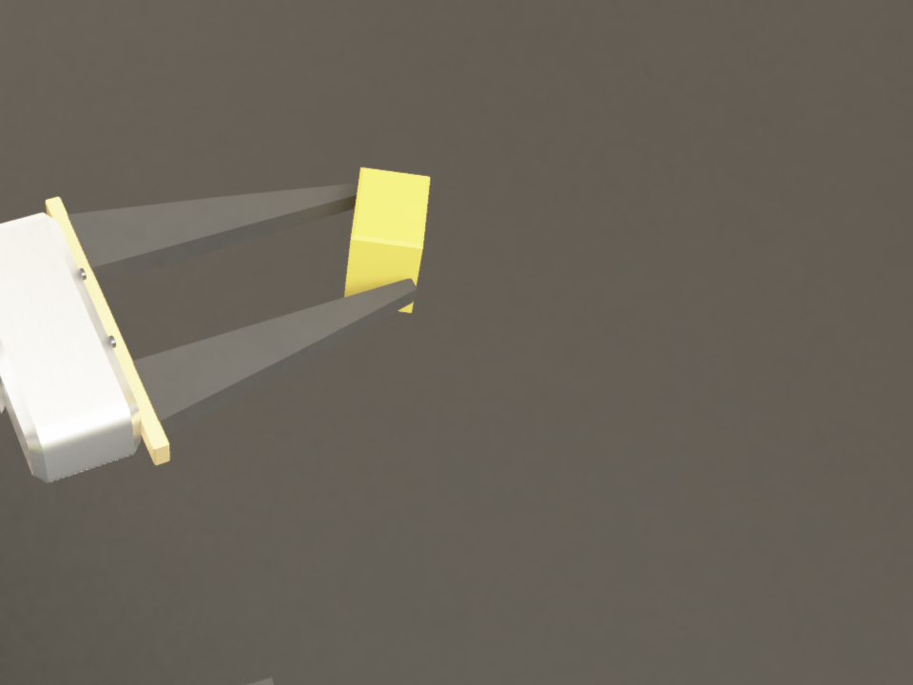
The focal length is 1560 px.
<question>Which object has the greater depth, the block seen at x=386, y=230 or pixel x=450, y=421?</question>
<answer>Measured from the camera, the farther of the block seen at x=386, y=230 and pixel x=450, y=421 is pixel x=450, y=421.</answer>
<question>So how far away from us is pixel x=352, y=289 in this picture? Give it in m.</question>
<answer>In this image, the depth of pixel x=352, y=289 is roughly 0.64 m.</answer>
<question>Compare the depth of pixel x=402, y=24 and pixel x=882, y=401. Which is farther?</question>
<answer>As for pixel x=402, y=24 and pixel x=882, y=401, the farther away is pixel x=402, y=24.</answer>
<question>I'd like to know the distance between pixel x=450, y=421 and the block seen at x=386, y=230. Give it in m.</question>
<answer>distance from pixel x=450, y=421 to the block seen at x=386, y=230 is roughly 1.42 m</answer>
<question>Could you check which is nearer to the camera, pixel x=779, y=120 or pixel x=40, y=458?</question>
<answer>Of pixel x=40, y=458 and pixel x=779, y=120, the one nearer the lens is pixel x=40, y=458.</answer>
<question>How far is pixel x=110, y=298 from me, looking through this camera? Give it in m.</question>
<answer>From the lens, pixel x=110, y=298 is about 2.15 m away.</answer>
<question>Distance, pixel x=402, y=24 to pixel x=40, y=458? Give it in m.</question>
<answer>As the crow flies, pixel x=402, y=24 to pixel x=40, y=458 is 2.14 m.</answer>
